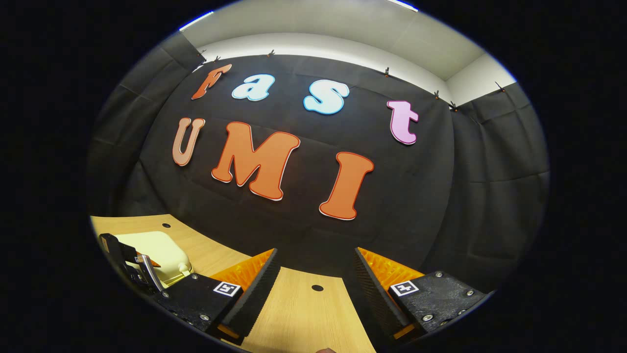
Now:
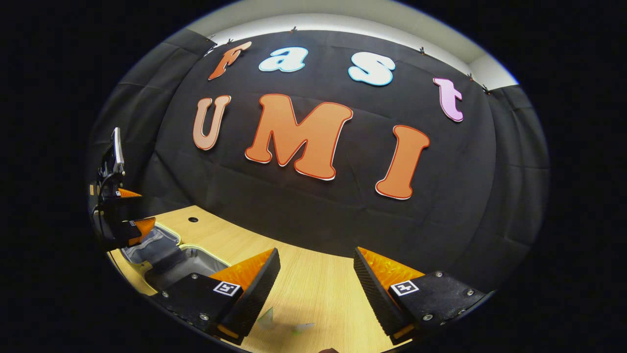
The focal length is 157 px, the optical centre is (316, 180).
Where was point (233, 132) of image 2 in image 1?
[204, 153]
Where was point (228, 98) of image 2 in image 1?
[203, 121]
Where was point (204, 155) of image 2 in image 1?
[180, 170]
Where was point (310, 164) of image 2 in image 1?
[262, 186]
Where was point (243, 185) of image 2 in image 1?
[208, 200]
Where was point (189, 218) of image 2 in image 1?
[163, 224]
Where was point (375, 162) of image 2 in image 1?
[318, 185]
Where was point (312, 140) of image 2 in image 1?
[264, 166]
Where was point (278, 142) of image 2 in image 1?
[238, 166]
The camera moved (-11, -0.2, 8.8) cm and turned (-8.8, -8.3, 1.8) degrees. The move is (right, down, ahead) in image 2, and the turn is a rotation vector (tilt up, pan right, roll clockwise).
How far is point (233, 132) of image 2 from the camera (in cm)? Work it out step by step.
Same point in image 1: (204, 153)
Lens distortion: too large to triangulate
Estimated depth ≈ 56.9 cm
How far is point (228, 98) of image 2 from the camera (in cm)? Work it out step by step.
Same point in image 1: (203, 121)
Lens distortion: too large to triangulate
Estimated depth ≈ 54.3 cm
